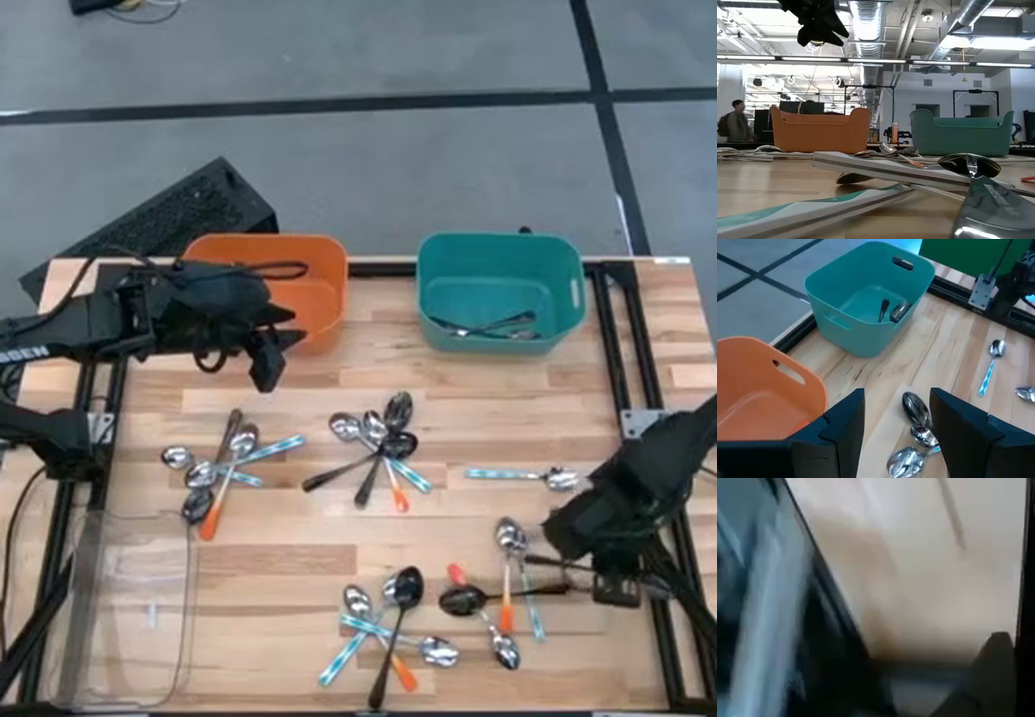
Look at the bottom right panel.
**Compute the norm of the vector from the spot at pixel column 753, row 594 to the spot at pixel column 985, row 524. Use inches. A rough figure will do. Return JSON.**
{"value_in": 5}

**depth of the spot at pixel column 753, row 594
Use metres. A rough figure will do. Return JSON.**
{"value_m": 0.26}

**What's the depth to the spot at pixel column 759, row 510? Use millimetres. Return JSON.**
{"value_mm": 263}

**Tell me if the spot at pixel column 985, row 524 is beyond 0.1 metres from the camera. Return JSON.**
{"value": true}

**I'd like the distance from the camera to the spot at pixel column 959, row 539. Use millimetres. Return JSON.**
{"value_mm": 207}

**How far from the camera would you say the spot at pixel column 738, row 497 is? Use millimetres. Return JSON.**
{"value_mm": 257}

